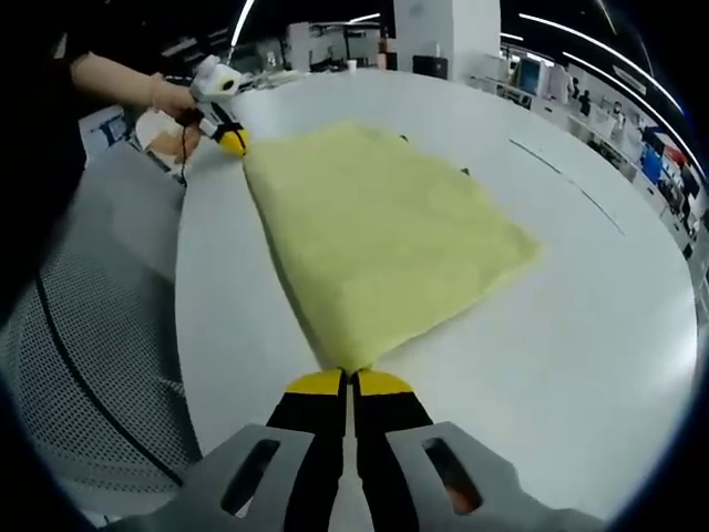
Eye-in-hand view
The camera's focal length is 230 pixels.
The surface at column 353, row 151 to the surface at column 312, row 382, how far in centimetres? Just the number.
27.9
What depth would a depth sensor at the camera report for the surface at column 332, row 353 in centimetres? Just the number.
12.0
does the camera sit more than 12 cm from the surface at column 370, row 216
Yes.
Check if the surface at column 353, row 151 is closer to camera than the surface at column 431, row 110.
Yes.
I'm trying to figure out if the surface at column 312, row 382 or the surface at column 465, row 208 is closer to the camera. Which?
surface at column 312, row 382
